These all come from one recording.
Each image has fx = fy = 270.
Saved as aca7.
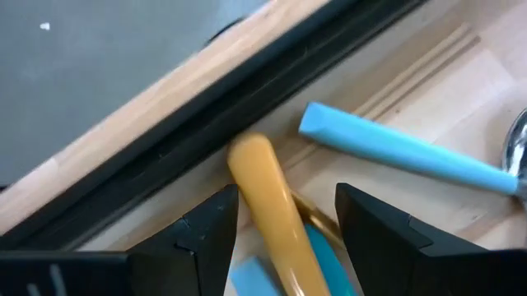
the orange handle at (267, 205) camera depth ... 10.6 cm
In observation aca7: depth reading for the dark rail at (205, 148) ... 11.1 cm
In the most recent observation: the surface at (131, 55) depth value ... 105.7 cm
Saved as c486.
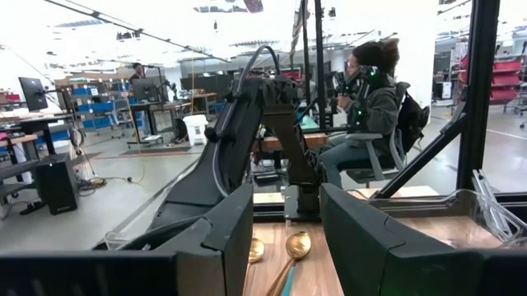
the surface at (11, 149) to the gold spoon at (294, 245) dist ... 412.2 cm
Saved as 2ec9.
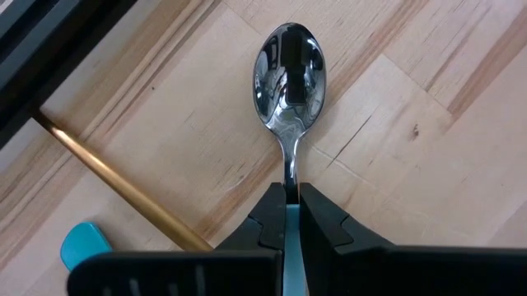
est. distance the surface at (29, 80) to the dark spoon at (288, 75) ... 10.3 cm
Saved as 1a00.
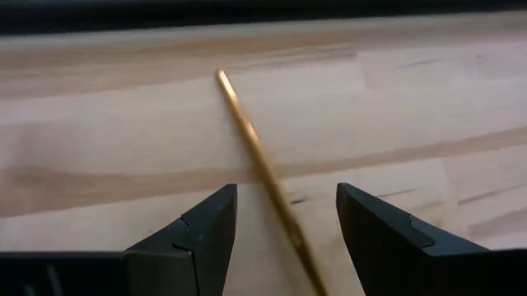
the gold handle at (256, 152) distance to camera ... 13.5 cm
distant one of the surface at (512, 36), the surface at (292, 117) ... the surface at (512, 36)
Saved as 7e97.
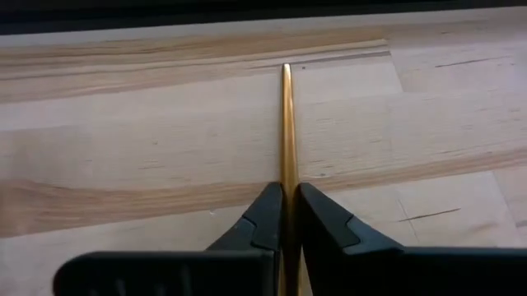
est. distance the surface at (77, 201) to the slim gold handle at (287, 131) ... 8.4 cm
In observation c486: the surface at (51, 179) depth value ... 292.3 cm
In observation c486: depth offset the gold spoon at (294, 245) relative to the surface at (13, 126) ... -275.1 cm
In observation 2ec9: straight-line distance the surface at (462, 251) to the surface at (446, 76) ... 10.0 cm
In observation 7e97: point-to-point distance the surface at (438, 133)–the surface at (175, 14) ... 13.3 cm
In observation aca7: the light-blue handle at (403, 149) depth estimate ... 10.5 cm
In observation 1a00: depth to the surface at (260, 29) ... 16.4 cm
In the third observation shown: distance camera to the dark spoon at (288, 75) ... 10.1 cm
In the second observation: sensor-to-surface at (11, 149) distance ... 319.2 cm
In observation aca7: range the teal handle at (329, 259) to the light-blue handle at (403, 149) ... 5.3 cm
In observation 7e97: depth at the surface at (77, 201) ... 9.8 cm
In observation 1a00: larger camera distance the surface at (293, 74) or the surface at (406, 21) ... the surface at (406, 21)
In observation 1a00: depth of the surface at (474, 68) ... 17.5 cm
